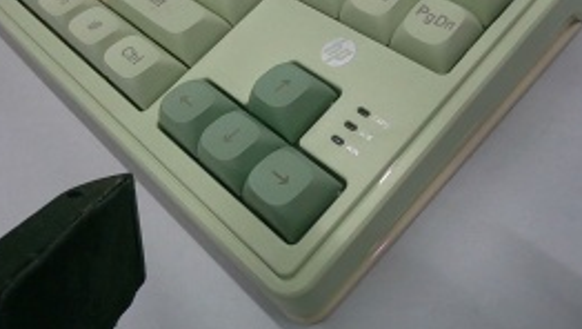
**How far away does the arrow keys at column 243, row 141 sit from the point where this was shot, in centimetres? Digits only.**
12.0

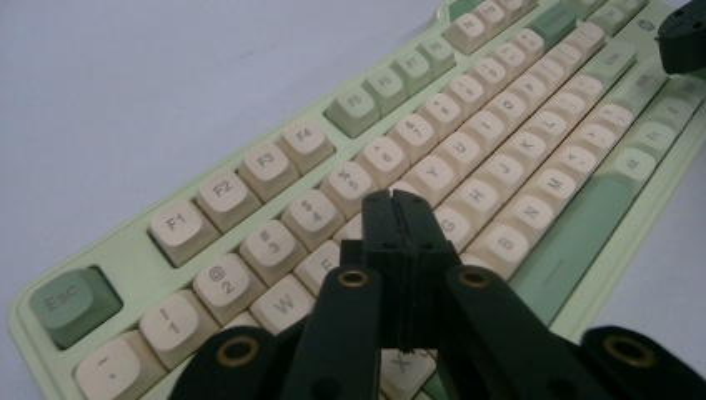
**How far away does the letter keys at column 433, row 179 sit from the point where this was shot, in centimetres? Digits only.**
14.4

